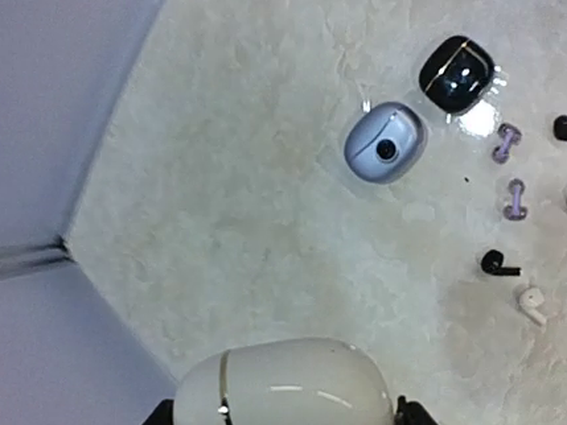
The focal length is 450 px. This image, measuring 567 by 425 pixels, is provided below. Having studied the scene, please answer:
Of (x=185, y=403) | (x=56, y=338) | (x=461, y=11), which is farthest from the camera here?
(x=56, y=338)

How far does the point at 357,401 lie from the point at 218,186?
1.164 feet

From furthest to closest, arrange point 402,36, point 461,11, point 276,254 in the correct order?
point 276,254, point 402,36, point 461,11

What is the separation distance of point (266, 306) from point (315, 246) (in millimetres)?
78

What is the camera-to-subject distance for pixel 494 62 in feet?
0.947

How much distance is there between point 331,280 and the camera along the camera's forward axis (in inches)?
14.66

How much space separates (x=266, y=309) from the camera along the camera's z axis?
0.407 metres

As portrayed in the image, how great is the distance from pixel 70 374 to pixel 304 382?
48.1cm

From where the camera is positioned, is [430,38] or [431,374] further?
[431,374]

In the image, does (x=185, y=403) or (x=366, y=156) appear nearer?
(x=185, y=403)

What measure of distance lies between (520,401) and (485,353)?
0.053m

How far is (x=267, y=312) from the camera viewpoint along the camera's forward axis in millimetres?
407

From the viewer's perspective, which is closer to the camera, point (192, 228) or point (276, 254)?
point (276, 254)

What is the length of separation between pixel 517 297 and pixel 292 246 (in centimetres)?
19.0

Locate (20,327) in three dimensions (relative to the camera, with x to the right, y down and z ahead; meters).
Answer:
(-0.314, 0.141, 0.464)

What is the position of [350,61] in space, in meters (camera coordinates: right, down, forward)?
(0.054, -0.121, 0.342)

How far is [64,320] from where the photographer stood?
0.515m

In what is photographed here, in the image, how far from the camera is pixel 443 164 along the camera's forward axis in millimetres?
317

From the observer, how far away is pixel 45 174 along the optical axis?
1.632ft

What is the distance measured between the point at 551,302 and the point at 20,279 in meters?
0.597

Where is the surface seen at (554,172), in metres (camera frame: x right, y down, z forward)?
(0.191, -0.027, 0.278)

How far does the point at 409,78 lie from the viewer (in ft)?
1.056

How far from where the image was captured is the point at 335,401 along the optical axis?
0.073m
